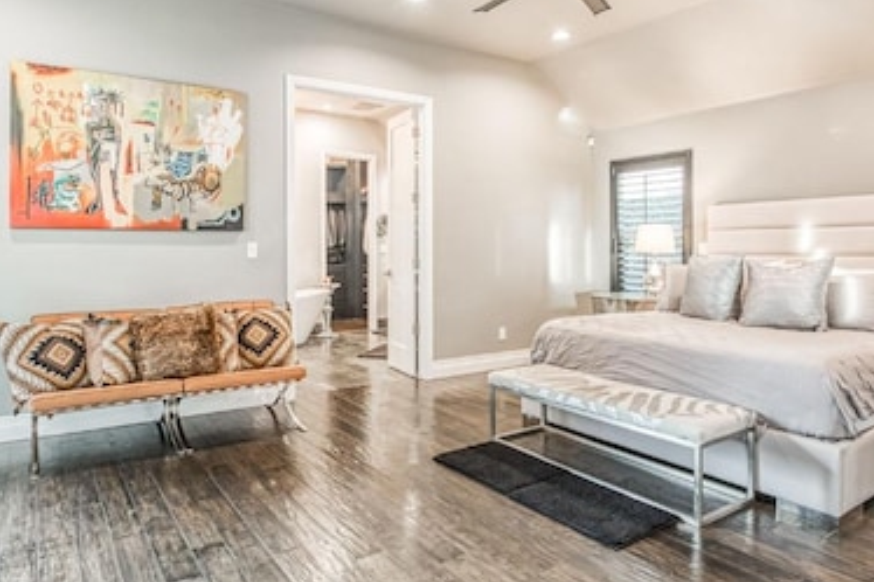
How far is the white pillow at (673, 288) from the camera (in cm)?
470.7
